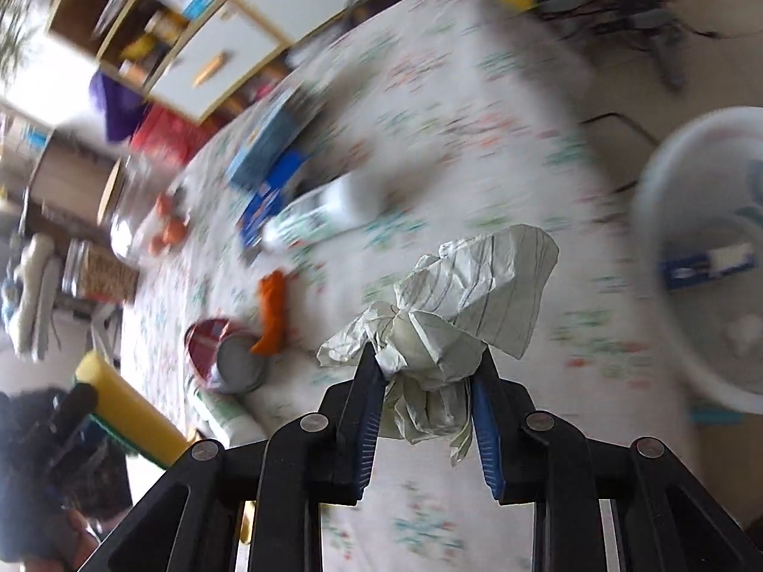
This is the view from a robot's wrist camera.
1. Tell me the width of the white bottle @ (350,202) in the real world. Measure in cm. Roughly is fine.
4cm wide.
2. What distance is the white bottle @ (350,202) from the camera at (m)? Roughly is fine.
Looks like 0.23m.
